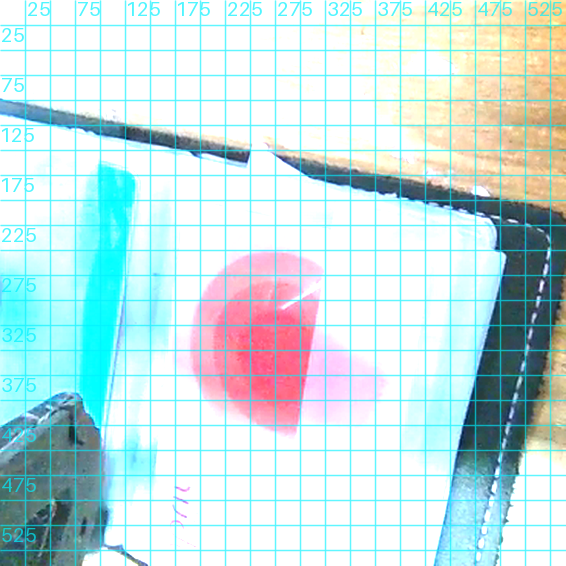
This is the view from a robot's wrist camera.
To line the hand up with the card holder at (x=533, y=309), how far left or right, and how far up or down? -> Shift 34 mm to the right and 9 mm up.
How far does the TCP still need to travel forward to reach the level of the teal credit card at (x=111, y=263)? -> Looks like 42 mm.
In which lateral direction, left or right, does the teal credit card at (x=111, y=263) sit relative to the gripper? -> The answer is left.
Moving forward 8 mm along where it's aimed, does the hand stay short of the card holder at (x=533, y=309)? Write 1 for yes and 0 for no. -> 1
